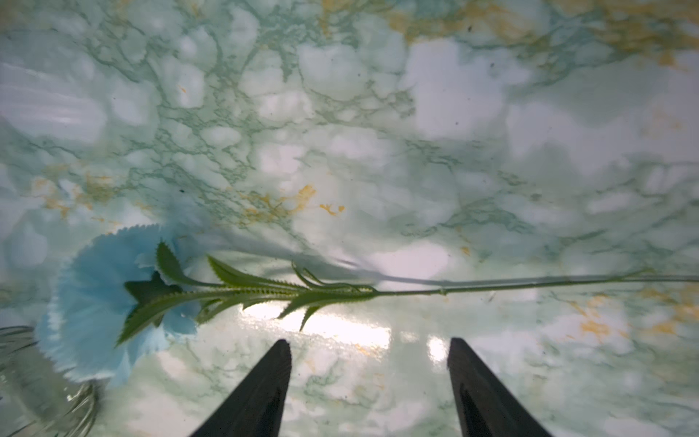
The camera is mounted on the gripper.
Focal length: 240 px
The surface at 518,423 and the small blue flower at 94,303: distance? approximately 6.8 inches
Please give distance of the surface at 522,22 from the surface at 342,122. approximately 3.4 inches
Looking at this photo, what's the depth of the surface at 522,22? approximately 4.1 inches
In this picture, how far from the camera is the small blue flower at 94,303? approximately 4.5 inches
So how far away from us is the surface at 215,389 in this picture? approximately 6.5 inches
Estimate depth: the surface at 565,65. approximately 4.2 inches
